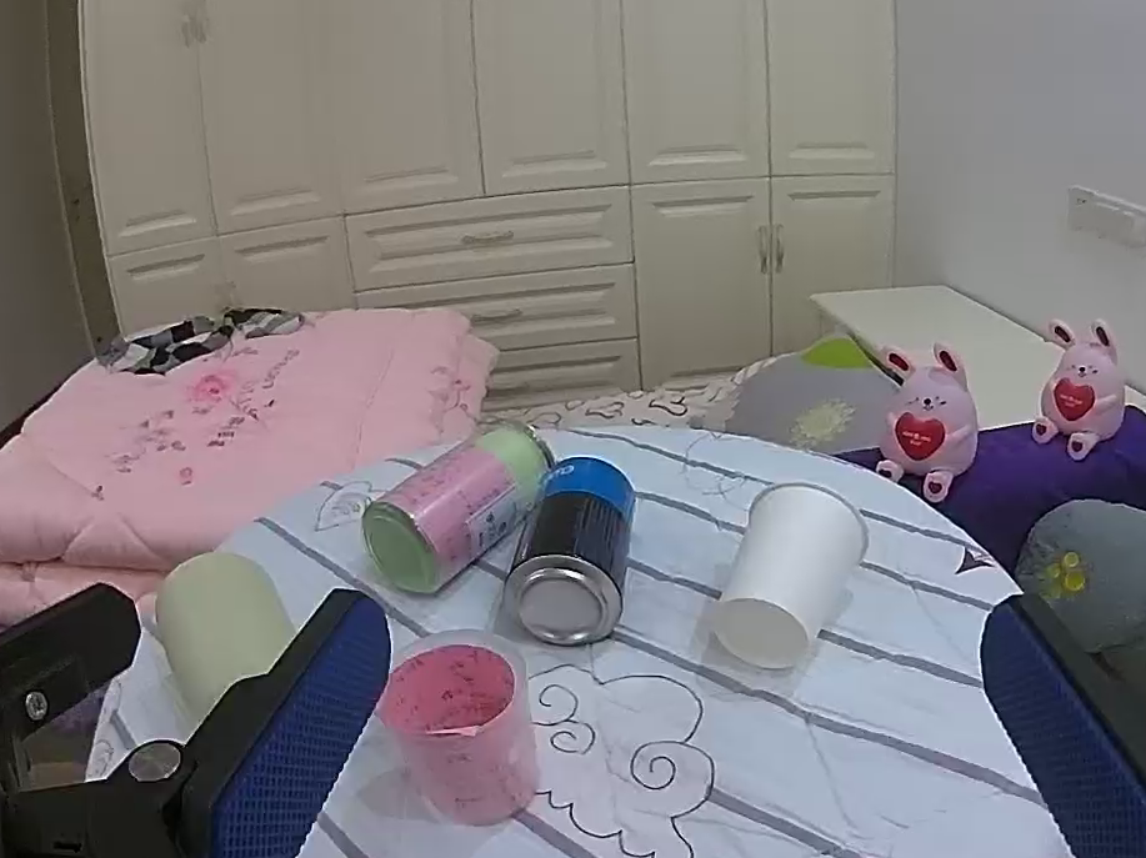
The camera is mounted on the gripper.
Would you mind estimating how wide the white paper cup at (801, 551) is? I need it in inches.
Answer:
2.4 in
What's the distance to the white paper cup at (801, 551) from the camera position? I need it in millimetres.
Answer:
393 mm
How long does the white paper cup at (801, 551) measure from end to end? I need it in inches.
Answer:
4.1 in
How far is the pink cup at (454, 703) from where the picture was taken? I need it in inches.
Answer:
12.9 in
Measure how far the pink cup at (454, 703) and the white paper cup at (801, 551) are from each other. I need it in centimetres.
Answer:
19.1 cm
